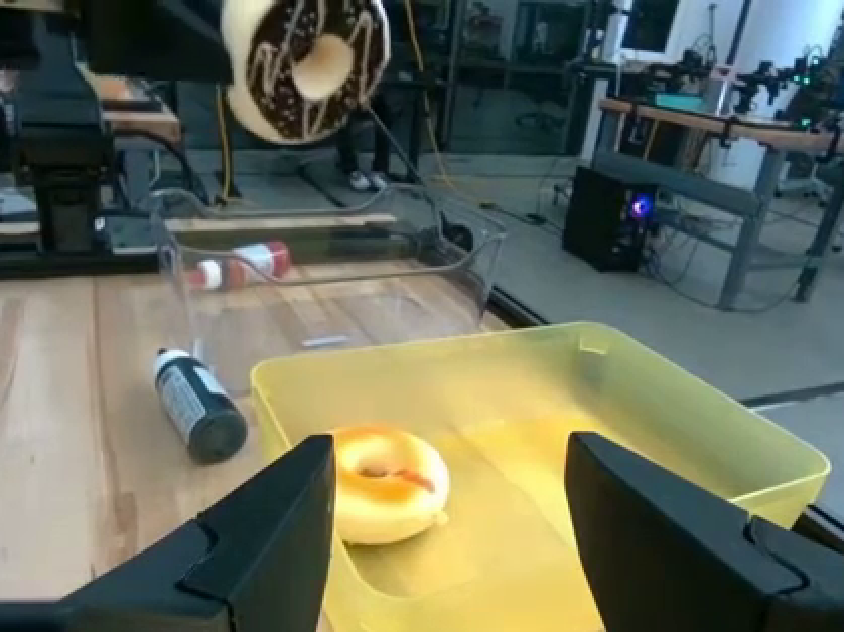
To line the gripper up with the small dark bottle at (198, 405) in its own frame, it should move 5 inches to the left and 4 inches down.
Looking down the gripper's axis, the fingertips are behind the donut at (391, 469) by 9 inches.
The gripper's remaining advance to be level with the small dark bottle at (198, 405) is 10 inches.
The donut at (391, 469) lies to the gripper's left.
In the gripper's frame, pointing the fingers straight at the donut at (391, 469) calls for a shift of 1 inch to the left and 5 inches down.
